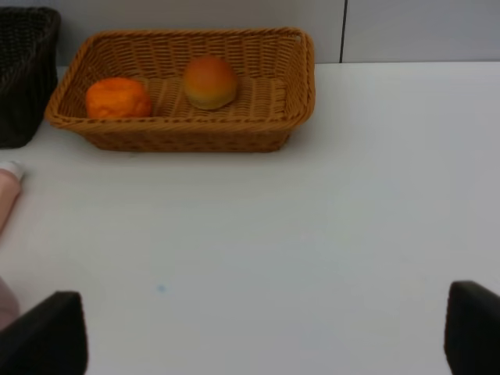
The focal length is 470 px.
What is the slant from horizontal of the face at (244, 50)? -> 80 degrees
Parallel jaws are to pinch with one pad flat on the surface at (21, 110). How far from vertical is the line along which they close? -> 76 degrees
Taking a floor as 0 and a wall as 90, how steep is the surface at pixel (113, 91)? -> 4 degrees
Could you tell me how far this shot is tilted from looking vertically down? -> 43 degrees
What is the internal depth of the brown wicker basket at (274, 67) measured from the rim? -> 0.059 meters
